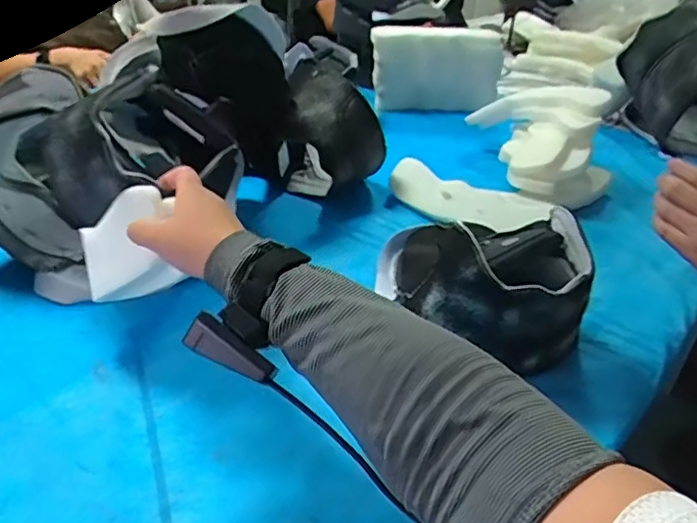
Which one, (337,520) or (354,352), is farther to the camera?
(337,520)

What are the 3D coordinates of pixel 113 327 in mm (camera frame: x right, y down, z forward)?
(-247, 69, 628)

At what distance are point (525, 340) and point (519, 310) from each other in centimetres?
4.2

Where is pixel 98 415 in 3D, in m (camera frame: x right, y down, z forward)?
(-0.223, 0.137, 0.532)

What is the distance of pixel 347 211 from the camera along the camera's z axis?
0.882 m

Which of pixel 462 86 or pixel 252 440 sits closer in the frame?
pixel 252 440

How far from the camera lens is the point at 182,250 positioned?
484 millimetres

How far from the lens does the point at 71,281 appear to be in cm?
67.0

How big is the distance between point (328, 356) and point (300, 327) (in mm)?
31

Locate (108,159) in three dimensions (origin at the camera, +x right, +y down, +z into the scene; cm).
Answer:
(-21.7, -9.2, 53.9)

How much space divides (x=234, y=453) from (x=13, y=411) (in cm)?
20.1

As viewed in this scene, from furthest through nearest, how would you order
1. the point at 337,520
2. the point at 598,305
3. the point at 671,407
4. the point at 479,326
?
1. the point at 671,407
2. the point at 598,305
3. the point at 479,326
4. the point at 337,520

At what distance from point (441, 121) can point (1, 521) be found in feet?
3.100

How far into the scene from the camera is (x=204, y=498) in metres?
0.470

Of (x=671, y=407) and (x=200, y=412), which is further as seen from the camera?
(x=671, y=407)

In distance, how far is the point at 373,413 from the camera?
37.4cm

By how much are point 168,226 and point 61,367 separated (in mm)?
206

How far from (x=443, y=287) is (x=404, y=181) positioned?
1.109 feet

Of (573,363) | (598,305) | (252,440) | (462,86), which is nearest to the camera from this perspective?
(252,440)

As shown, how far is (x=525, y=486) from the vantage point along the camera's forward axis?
28.6cm

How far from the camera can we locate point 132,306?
2.153 ft

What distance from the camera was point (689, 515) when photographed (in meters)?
0.248

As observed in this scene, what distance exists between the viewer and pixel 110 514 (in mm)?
451
